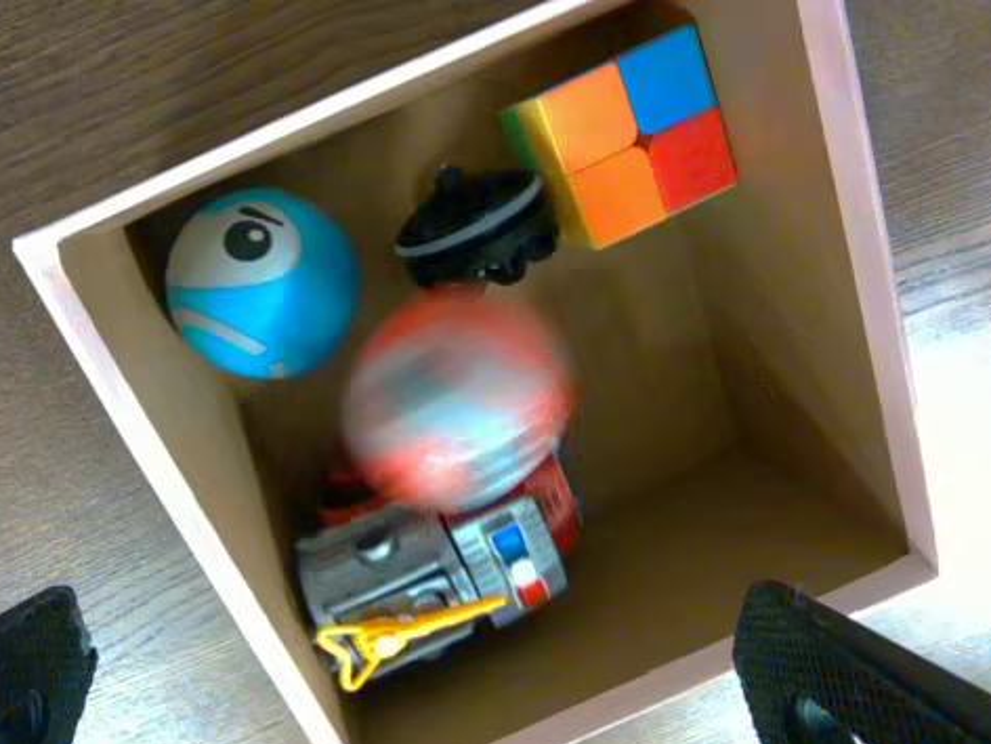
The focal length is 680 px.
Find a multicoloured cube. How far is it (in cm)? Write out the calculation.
Position in the image: (620, 135)
Edges: (595, 71), (665, 217)
Apparent size = sqrt((665 - 595)^2 + (217 - 71)^2) = 162 px
Actual size: about 4.9 cm
Depth = focal length * actual size / apparent size = 680 * 4.9 / 162 = 20.6 cm
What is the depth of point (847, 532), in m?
0.222
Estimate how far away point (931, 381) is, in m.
0.298
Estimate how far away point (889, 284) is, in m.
0.177
